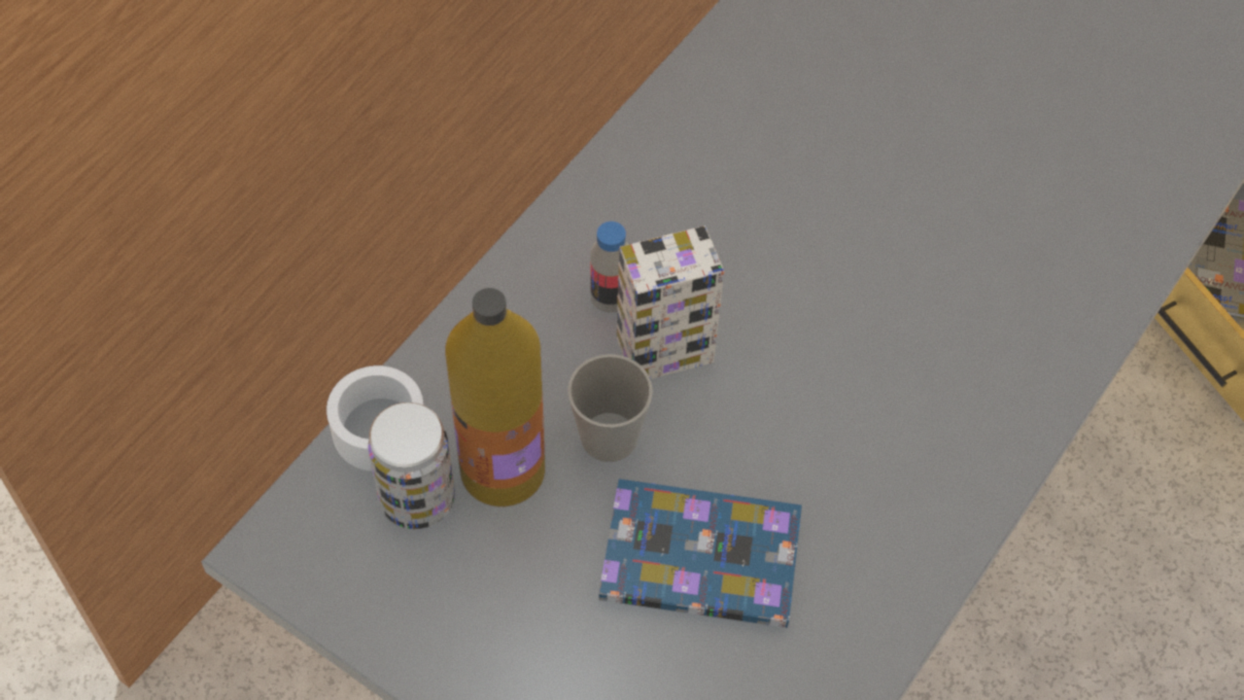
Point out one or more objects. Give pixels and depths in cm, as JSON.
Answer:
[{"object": "jar", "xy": [411, 466], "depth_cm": 170.3}, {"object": "cup", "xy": [609, 402], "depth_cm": 187.2}]

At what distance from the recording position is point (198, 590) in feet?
8.51

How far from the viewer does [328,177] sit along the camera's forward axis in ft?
7.51

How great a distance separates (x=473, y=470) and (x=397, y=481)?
88 millimetres

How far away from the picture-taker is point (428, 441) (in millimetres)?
1715

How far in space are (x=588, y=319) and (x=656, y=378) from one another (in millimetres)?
104

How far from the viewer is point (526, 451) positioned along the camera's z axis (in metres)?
1.75

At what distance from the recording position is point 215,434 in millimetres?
2388

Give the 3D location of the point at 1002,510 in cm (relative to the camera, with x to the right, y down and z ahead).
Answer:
(38.8, 16.4, 183.7)

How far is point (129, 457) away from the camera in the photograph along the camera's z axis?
223.0 cm

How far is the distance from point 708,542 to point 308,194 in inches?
30.68

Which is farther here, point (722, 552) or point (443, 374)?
point (443, 374)

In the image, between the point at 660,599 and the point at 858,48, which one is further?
the point at 858,48

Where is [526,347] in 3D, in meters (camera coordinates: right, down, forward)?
(-0.087, -0.002, 1.633)

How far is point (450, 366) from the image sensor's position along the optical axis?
64.65 inches

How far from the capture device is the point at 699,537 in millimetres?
1797

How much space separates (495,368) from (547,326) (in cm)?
32.9

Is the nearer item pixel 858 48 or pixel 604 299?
pixel 604 299
